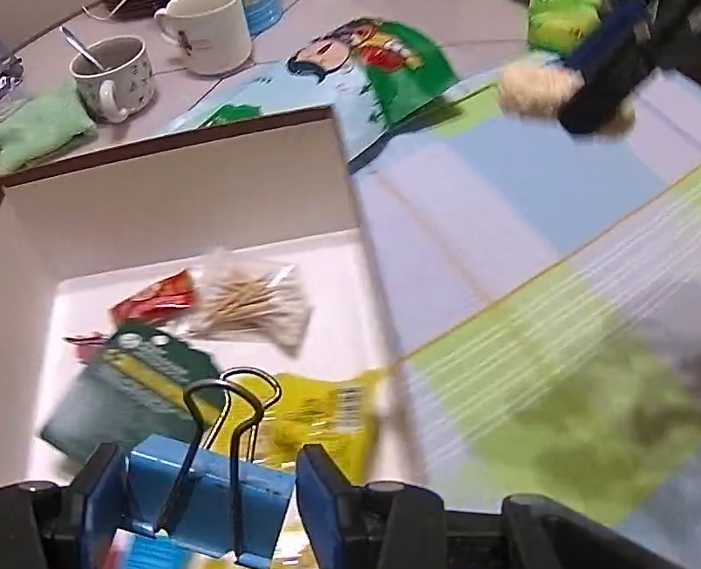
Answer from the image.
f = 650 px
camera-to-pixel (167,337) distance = 17 inches.
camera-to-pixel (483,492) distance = 14 inches.
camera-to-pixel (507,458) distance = 15 inches.
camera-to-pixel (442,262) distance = 19 inches.
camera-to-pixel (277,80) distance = 23 inches.
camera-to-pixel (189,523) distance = 6 inches.
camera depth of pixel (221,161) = 17 inches.
